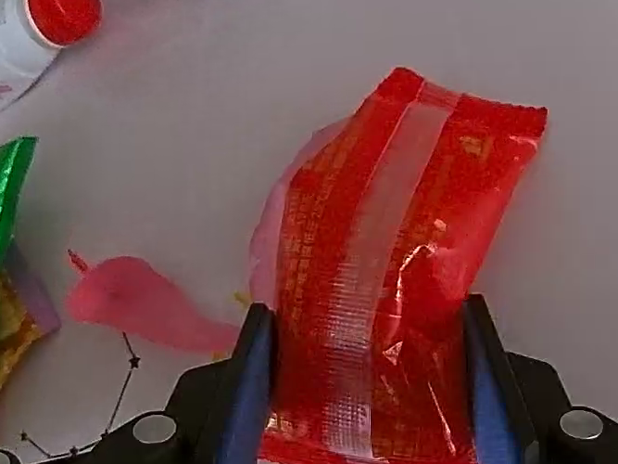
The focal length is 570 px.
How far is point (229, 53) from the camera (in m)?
0.203
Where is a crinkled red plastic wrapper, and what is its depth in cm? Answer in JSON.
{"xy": [396, 210], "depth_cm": 12.4}
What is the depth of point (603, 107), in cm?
13.7
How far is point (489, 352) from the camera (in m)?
0.100
